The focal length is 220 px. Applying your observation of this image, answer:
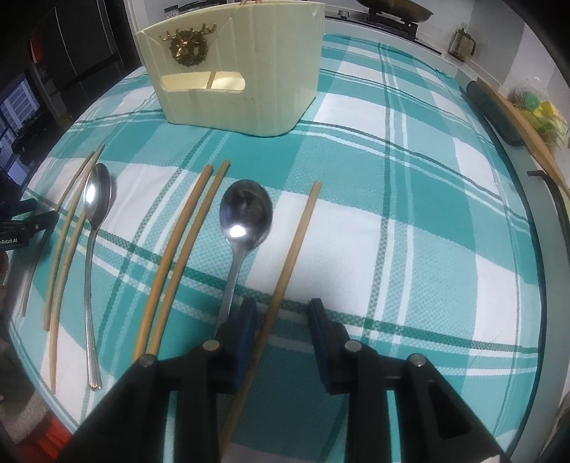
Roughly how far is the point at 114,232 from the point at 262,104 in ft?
0.528

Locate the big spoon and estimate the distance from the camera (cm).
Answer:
(246, 213), 12.8 cm

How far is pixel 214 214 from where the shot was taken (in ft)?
0.492

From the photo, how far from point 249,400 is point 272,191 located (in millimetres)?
140

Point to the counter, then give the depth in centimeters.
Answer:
(409, 221), 14.8 centimeters

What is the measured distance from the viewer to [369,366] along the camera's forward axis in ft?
0.210

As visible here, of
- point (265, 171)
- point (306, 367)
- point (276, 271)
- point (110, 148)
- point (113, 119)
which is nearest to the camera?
point (306, 367)

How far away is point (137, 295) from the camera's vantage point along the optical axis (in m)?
0.125

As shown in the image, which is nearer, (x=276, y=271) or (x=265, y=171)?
(x=276, y=271)

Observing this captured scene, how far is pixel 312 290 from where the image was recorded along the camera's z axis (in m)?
0.129

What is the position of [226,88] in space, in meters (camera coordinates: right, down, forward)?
(-0.046, -0.133, 0.146)

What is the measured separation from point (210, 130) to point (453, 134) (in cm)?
31.4

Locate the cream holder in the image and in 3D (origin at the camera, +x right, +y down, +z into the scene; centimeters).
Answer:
[249, 71], at (-2.3, -12.8, 12.1)

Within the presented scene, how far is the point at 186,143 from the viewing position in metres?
0.182

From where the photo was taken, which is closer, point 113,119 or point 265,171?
point 265,171

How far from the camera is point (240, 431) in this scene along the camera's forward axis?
93mm

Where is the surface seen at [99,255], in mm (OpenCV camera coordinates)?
(-151, 8, 135)

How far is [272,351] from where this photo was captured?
0.114 m

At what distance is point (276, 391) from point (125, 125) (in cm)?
34.4

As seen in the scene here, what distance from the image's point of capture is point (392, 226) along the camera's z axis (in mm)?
146
